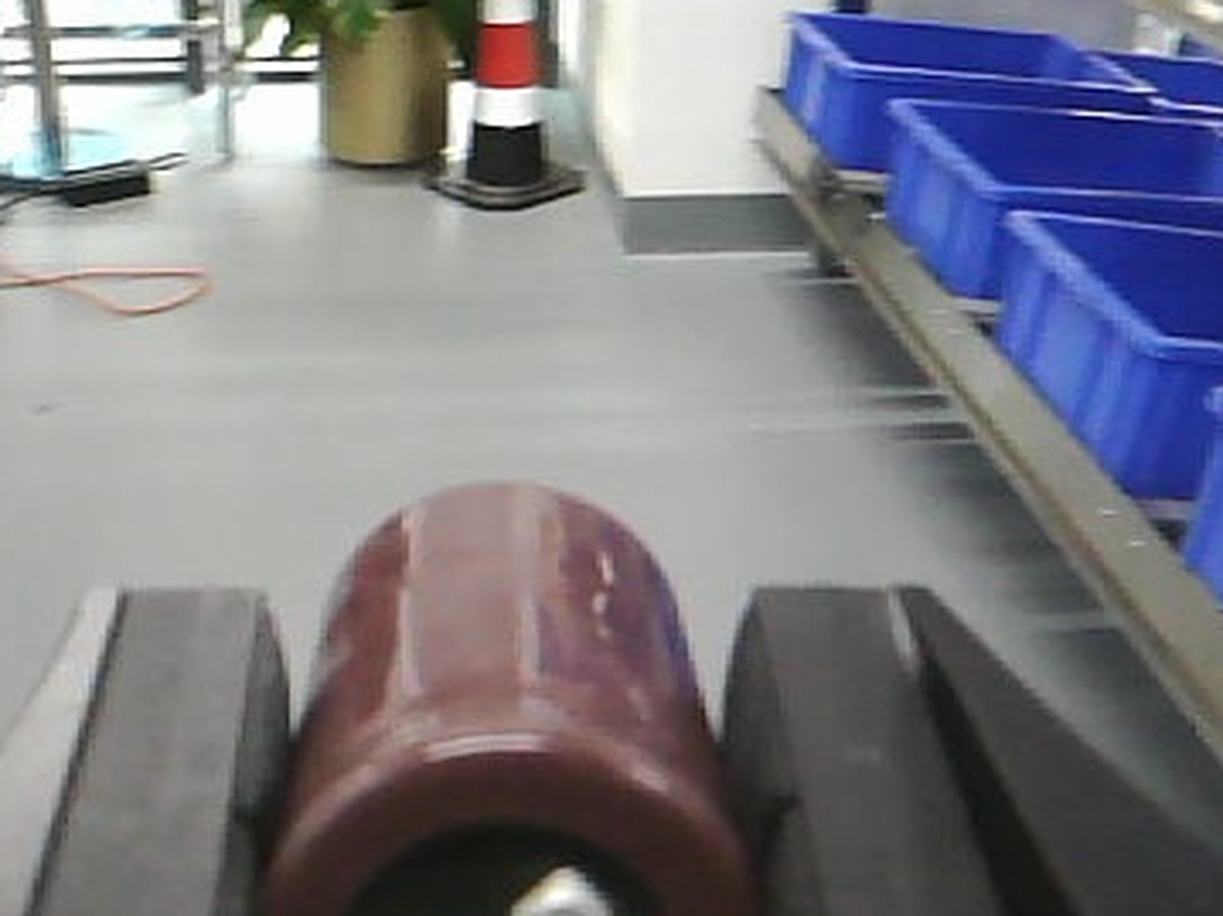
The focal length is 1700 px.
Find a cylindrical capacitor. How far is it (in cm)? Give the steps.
Pixel: (509, 887)
Edges: (287, 803), (720, 803)
Span in pixels = 720 - 287 = 433 px
Physical span: about 2.5 cm
Distance = focal length * physical span / span in pixels = 1700 * 2.5 / 433 = 9.8 cm
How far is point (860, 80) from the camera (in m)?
2.119
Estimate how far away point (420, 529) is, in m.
0.119
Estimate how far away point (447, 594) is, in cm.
11.0
